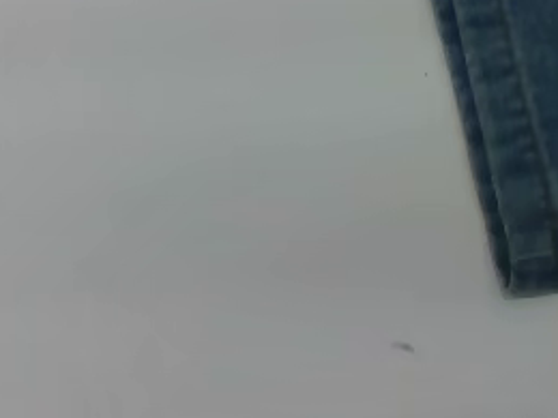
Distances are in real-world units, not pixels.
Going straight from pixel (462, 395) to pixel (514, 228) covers 6 centimeters.
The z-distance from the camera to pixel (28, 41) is 49 centimeters.
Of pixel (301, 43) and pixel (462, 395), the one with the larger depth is pixel (301, 43).
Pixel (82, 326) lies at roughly 43 centimeters from the camera.
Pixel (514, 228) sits 43 centimeters from the camera.
